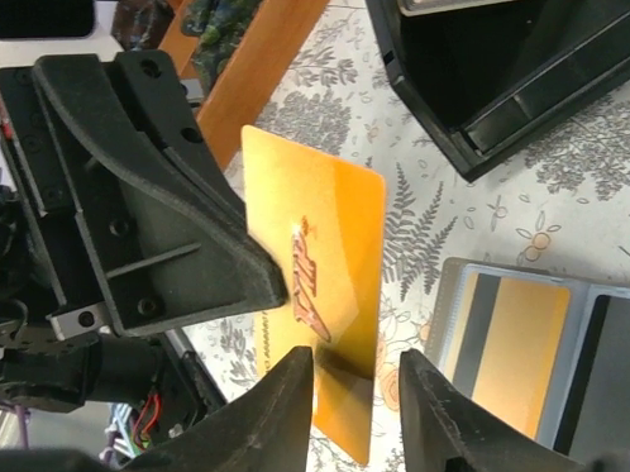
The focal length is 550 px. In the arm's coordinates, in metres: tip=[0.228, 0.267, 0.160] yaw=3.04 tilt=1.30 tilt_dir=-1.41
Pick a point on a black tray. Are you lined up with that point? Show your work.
Black tray: pixel (500, 67)
Going straight down, the gripper lands at: (355, 359)
Gap right in the image ≈ -0.020 m, after correcting for the viewing angle (in raw pixels, the point is right of the landing spot)
Gap up in the image ≈ 0.202 m
Image right, in the arm's axes = (cos(yaw), sin(yaw)) = (cos(3.04), sin(3.04)) = (-0.995, 0.101)
Image up, in the arm's axes = (-sin(yaw), cos(yaw)) = (-0.101, -0.995)
Move = gap right · image right + gap up · image up = -0.020 · (-0.995, 0.101) + 0.202 · (-0.101, -0.995) = (-0.001, -0.203) m
Target = tip + move = (0.228, 0.267) + (-0.001, -0.203) = (0.227, 0.064) m
Length of the move = √((-0.001)² + (-0.203)²) = 0.203 m
Lined up (within 0.02 m)? 0.203 ≥ 0.02, so no
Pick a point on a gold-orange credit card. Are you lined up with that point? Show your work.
Gold-orange credit card: pixel (511, 310)
Going straight down, the gripper lands at: (355, 359)
Gap right in the image ≈ -0.022 m, after correcting for the viewing angle (in raw pixels, the point is right of the landing spot)
Gap up in the image ≈ 0.048 m
Image right, in the arm's axes = (cos(yaw), sin(yaw)) = (cos(3.04), sin(3.04)) = (-0.995, 0.101)
Image up, in the arm's axes = (-sin(yaw), cos(yaw)) = (-0.101, -0.995)
Move = gap right · image right + gap up · image up = -0.022 · (-0.995, 0.101) + 0.048 · (-0.101, -0.995) = (0.017, -0.050) m
Target = tip + move = (0.228, 0.267) + (0.017, -0.050) = (0.245, 0.217) m
Length of the move = √(0.017² + (-0.050)²) = 0.053 m
Lined up (within 0.02 m)? 0.053 ≥ 0.02, so no
